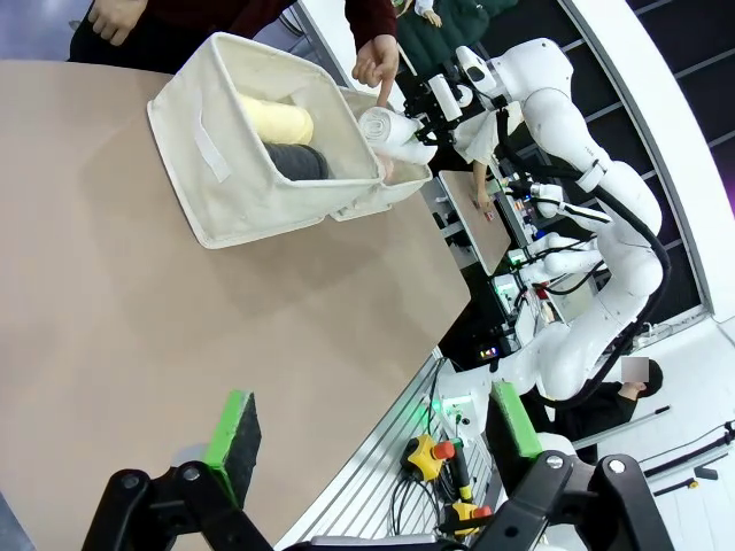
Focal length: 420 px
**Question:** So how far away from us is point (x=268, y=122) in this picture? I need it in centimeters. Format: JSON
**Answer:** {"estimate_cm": 54.0}

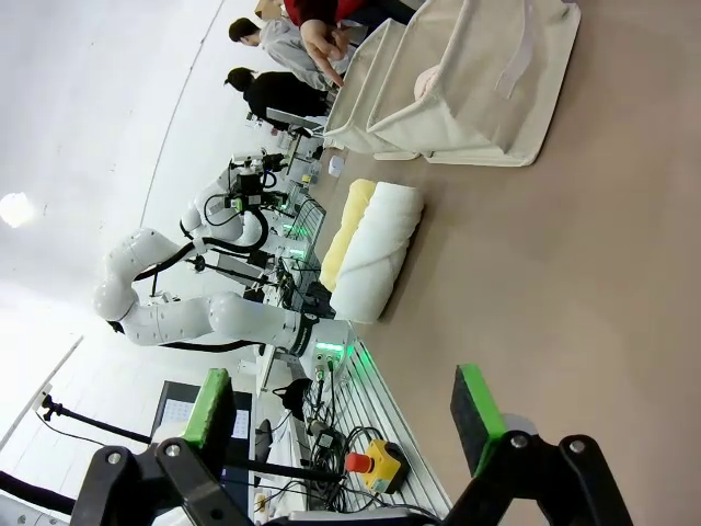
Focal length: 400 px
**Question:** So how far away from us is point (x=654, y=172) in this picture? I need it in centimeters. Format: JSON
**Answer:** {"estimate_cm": 22.7}

